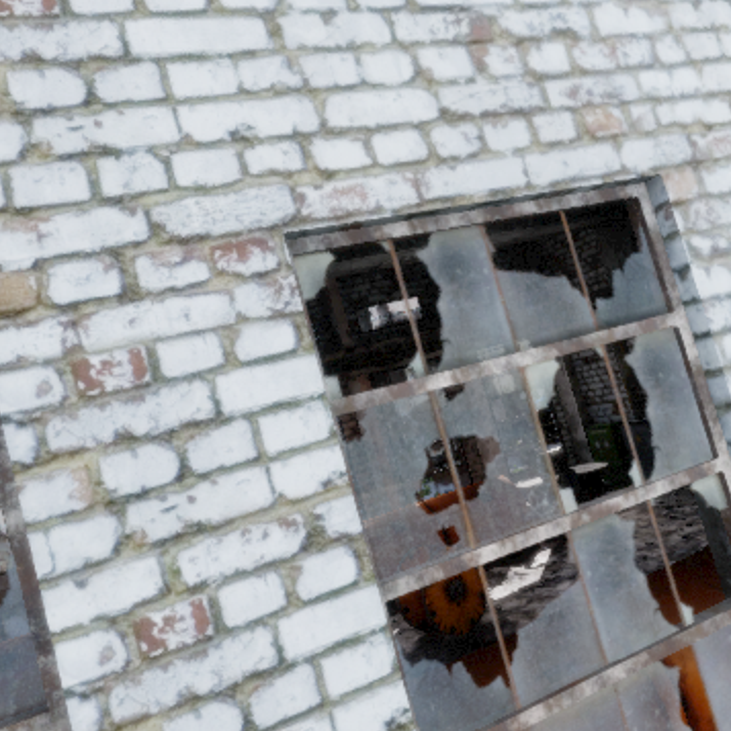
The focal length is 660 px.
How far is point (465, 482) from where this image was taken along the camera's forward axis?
39083 mm

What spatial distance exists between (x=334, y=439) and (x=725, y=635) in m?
7.19

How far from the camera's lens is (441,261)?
83.2ft

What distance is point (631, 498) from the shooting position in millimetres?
4483

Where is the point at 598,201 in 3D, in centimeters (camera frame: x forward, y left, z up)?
(480, -162, 115)

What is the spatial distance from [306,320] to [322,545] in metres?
1.21

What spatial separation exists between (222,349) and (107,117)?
136 centimetres

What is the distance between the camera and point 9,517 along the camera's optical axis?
9.79 ft

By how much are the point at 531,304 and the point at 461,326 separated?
428 cm

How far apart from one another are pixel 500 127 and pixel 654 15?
71.7 inches

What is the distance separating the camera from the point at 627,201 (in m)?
5.05

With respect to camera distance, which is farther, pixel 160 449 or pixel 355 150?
pixel 355 150

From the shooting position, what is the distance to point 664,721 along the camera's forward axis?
7638 mm

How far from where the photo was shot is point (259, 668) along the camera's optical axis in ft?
10.5

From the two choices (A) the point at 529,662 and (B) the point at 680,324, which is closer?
(B) the point at 680,324

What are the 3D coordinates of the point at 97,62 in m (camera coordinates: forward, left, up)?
(3.37, 1.43, 1.60)

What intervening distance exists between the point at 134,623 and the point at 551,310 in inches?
989

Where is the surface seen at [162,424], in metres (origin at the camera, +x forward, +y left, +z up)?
(3.20, 1.03, -0.30)

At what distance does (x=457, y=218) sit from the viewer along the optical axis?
4.30m

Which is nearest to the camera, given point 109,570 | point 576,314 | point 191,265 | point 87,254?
point 109,570

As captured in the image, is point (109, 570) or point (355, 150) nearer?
point (109, 570)

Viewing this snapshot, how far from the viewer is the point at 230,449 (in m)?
3.32

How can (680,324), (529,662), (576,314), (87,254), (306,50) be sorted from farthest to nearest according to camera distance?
1. (576,314)
2. (529,662)
3. (680,324)
4. (306,50)
5. (87,254)
